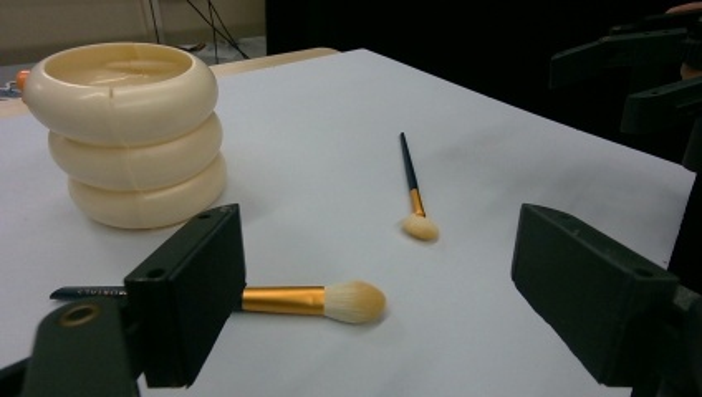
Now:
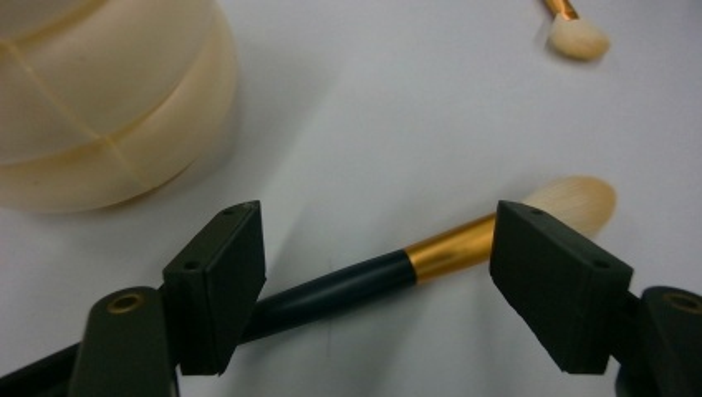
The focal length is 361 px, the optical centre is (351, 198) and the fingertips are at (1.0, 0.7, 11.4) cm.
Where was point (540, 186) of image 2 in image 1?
[342, 280]
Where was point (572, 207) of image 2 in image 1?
[342, 292]
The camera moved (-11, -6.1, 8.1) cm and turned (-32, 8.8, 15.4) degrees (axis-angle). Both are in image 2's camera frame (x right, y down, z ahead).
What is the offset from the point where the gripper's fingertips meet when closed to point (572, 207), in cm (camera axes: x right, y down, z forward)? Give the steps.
Match in image 1: (342, 292)
Lens distortion: small
With the camera's turn undone = (342, 292) rotated by (32, -8.8, -15.4) degrees = (283, 94)
Disparity in x = 283 - 572 = -289 px
Pixels from centre = 283 - 351 = -68 px
Depth = (focal length · move right - pixels from centre · move ahead) / disparity = (361 · (-11) - (-68) · 8.1) / (-289) = (-3971 - (-550.8)) / (-289) = -3420.2 / (-289) = 11.8 cm
Right of the camera = (x - centre x) · depth / focal length = (572 - 351) · 11.8 / 361 = 7.2 cm
Down from the camera = (y - centre y) · depth / focal length = (207 - 198) · 11.8 / 361 = 0.3 cm
From the fingertips = (right, down, depth) - fingertips = (7.2, 0.3, 11.8) - (1.0, 0.7, 11.4) = (6.2, -0.4, 0.4) cm
Between the fingers? no
